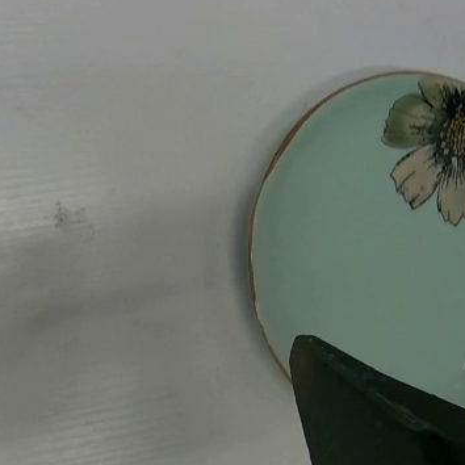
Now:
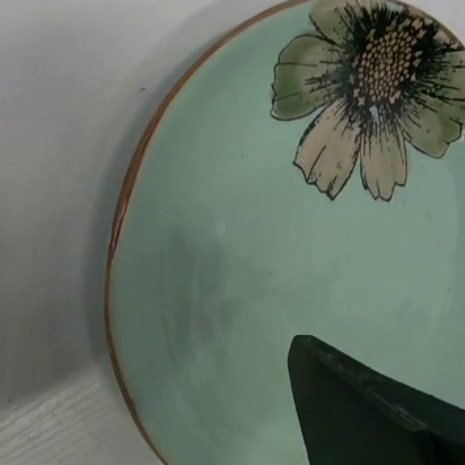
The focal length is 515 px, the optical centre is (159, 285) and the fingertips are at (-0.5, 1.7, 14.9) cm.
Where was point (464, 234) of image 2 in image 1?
out of view
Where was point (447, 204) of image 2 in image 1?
out of view
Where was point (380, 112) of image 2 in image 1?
[459, 162]
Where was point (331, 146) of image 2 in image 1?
[419, 173]
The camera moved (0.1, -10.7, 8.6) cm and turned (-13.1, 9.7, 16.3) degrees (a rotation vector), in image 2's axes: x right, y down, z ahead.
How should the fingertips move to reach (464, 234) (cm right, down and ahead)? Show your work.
In image 1: out of view, so can't triangulate
Depth by eye ≈ 23.2 cm
Right of the camera ≈ 13.9 cm
Down from the camera ≈ -2.3 cm
From the fingertips = (right, down, depth) - fingertips = (13.9, -2.3, 23.2) - (-0.5, 1.7, 14.9) = (14.4, -4.0, 8.3) cm
Between the fingers? no
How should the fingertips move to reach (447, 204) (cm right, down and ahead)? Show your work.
In image 1: out of view, so can't triangulate
Depth by eye ≈ 22.6 cm
Right of the camera ≈ 12.8 cm
Down from the camera ≈ -3.6 cm
From the fingertips = (right, down, depth) - fingertips = (12.8, -3.6, 22.6) - (-0.5, 1.7, 14.9) = (13.3, -5.3, 7.7) cm
Between the fingers? no
